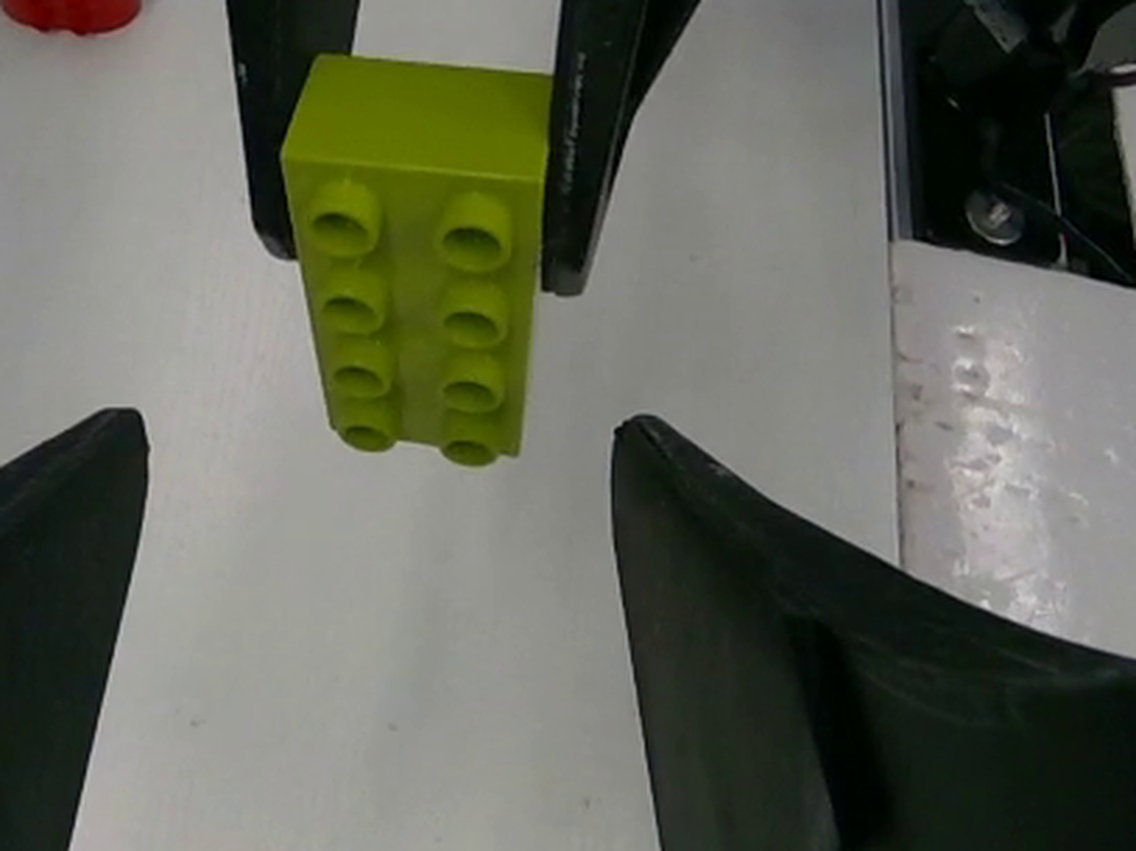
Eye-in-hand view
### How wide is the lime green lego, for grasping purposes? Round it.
3 centimeters

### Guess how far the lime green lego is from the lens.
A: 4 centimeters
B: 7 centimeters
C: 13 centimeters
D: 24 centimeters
C

